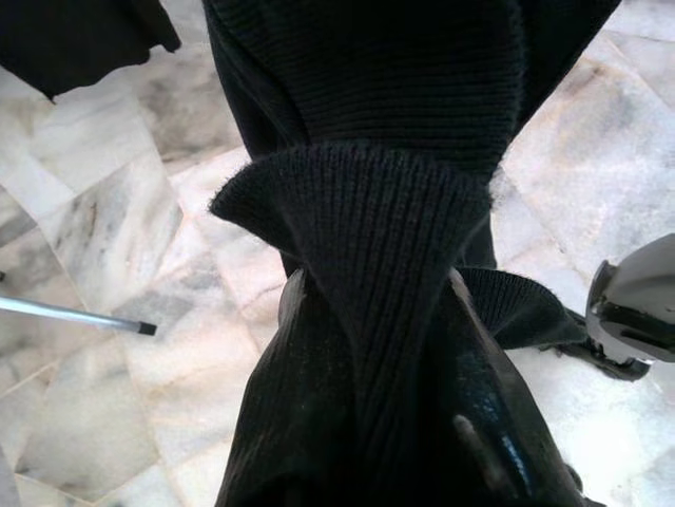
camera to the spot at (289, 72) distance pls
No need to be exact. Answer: 3 in
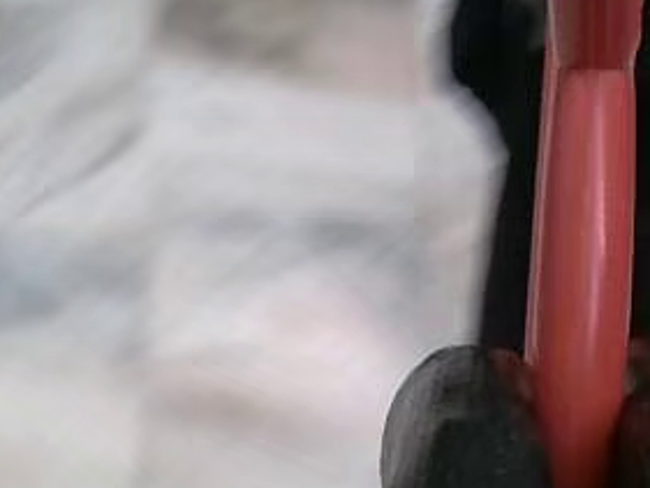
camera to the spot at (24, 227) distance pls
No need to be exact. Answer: 38 in
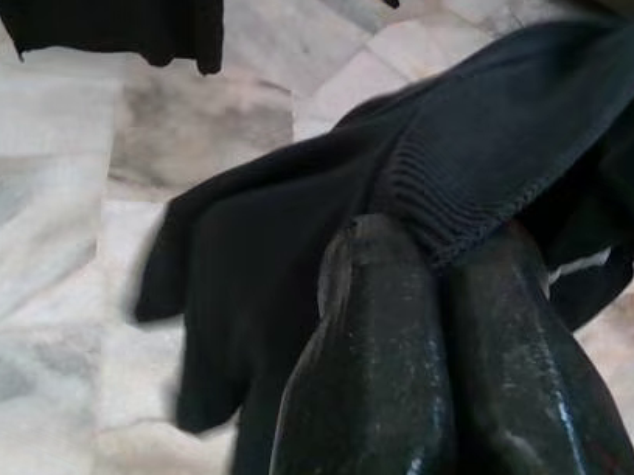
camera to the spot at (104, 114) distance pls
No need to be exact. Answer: 42 in
